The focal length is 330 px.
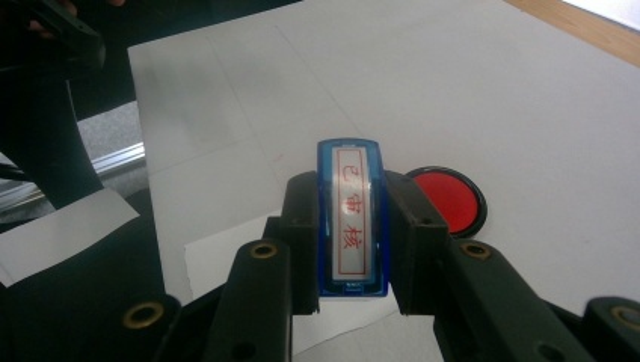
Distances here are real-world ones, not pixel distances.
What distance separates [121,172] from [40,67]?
1140mm

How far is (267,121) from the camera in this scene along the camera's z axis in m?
0.338

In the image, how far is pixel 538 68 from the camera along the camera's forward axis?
1.173 feet

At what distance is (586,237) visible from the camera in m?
0.234

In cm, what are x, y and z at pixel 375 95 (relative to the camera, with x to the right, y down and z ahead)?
(5.9, -9.0, 34.9)

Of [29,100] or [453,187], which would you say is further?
[29,100]

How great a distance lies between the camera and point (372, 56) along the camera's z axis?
394mm

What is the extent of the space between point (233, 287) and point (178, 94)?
14.58 inches

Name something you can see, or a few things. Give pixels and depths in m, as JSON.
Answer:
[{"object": "blue stamp", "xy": [350, 219], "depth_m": 0.092}]

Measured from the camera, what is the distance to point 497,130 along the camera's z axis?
30.6 cm

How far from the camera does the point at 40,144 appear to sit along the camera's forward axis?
37.2 cm

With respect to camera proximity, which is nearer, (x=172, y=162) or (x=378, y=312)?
(x=378, y=312)

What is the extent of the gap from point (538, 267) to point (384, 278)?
0.191 meters

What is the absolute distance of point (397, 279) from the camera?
8.4 cm

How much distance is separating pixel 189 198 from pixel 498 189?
260 mm

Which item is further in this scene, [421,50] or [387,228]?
[421,50]

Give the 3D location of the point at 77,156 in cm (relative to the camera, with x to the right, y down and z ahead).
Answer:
(-30.4, -3.1, 41.0)

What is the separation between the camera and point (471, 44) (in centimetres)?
39.4
